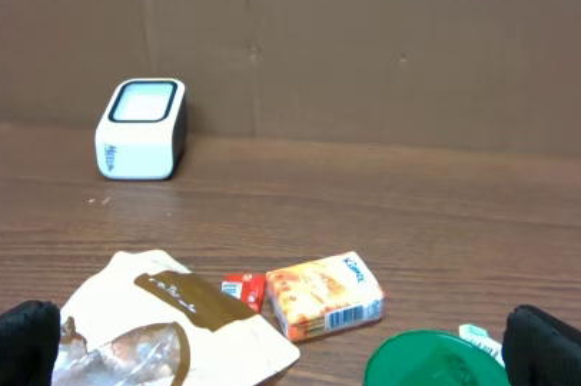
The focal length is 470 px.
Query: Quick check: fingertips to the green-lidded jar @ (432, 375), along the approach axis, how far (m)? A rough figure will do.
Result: About 0.07 m.
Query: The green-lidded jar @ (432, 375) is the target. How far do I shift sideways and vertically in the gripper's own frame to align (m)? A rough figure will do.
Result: To line the gripper up with the green-lidded jar @ (432, 375) in its own frame, it should move 0.06 m to the right and 0.10 m down.
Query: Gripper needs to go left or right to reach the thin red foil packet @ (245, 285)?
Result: My answer: left.
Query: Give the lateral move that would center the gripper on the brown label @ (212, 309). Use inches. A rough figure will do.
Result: 2 in to the left, more or less.
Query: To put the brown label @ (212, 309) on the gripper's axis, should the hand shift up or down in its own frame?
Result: In the gripper's own frame, the vertical direction toward the brown label @ (212, 309) is down.
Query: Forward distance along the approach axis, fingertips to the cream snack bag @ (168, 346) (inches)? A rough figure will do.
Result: Approx. 5 in.
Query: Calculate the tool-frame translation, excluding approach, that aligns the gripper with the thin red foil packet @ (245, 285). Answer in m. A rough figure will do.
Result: Go 0.03 m to the left and 0.17 m down.
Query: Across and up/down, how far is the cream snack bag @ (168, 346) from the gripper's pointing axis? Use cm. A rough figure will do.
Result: The sideways and vertical offset from the gripper's axis to the cream snack bag @ (168, 346) is 7 cm to the left and 15 cm down.
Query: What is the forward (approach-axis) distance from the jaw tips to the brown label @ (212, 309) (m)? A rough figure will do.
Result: It's 0.17 m.
